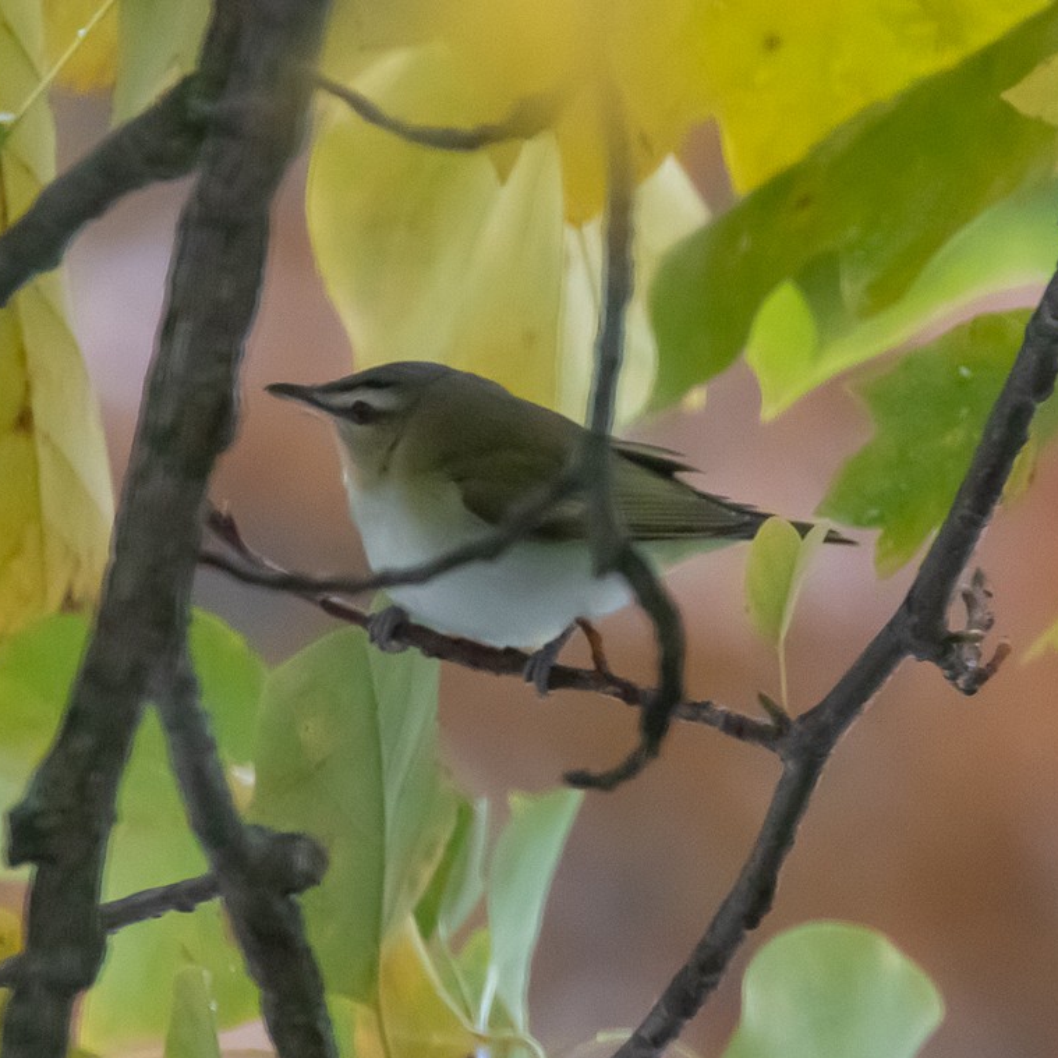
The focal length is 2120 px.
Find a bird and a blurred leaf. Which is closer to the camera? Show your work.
Bird: at (487, 477), depth ≈ 52.2 cm
Blurred leaf: at (142, 806), depth ≈ 41.7 cm
Comparison: 41.7 < 52.2
Closer to the camera: blurred leaf
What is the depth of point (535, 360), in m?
0.385
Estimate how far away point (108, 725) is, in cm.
26.7
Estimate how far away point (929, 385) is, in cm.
36.8
